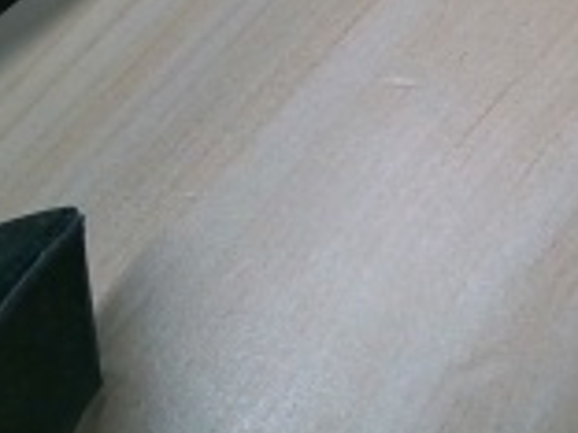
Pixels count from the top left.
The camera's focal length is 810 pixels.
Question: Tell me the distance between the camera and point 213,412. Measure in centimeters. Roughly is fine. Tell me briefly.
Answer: 11cm, roughly.

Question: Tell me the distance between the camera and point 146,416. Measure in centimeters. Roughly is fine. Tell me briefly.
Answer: 11cm, roughly.

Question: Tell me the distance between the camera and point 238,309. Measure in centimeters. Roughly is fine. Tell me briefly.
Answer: 11cm, roughly.

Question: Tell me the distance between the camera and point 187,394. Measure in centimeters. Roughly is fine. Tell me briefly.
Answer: 11cm, roughly.

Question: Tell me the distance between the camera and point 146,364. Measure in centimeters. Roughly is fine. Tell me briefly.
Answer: 11cm, roughly.

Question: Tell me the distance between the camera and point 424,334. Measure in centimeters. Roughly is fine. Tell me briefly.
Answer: 11cm, roughly.

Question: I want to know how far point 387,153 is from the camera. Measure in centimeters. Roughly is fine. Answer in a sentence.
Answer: It's roughly 12cm from the lens.

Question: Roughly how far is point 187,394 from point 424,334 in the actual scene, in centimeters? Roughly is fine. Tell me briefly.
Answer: About 3cm.

